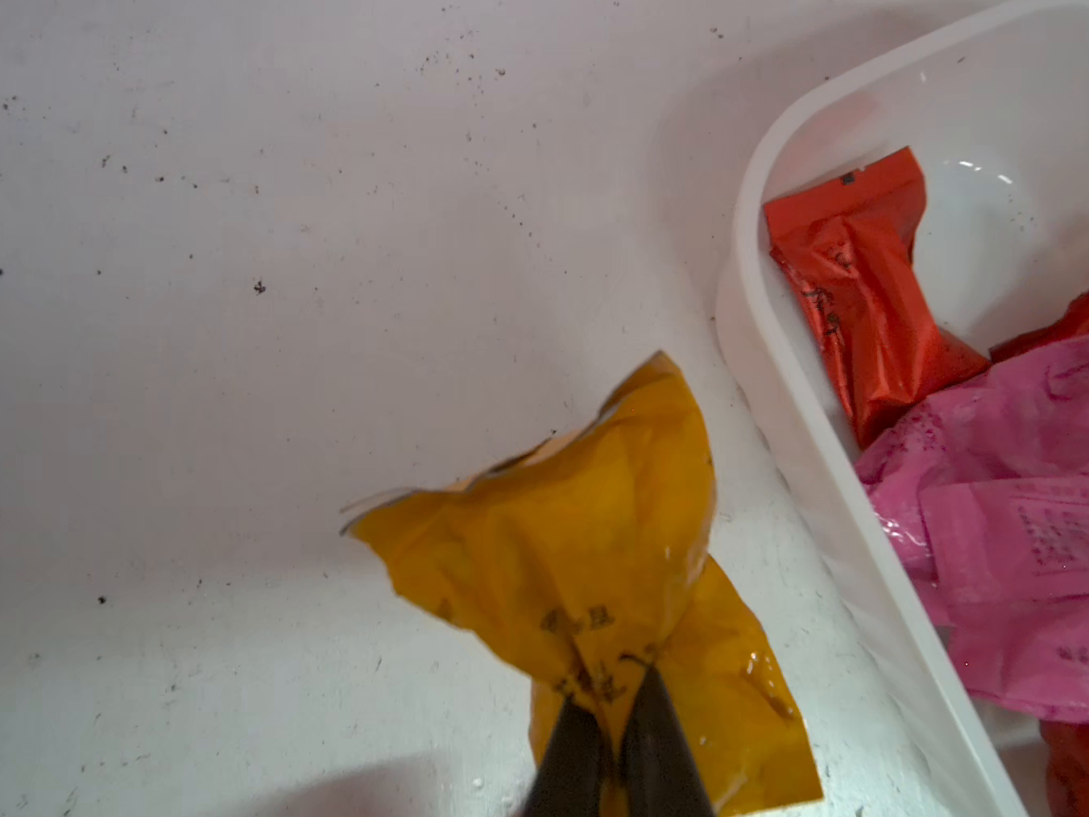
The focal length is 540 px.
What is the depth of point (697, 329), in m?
0.202
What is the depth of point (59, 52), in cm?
20.0
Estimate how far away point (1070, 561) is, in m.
0.138
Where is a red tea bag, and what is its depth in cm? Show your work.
Pixel: (842, 230)
Opposite edges: (833, 180), (921, 398)
Size in the image = sqrt((921 - 833)^2 + (398 - 180)^2) = 235 px
Actual size ≈ 7.4 cm
Depth = focal length * actual size / size in the image = 540 * 7.4 / 235 = 17.0 cm
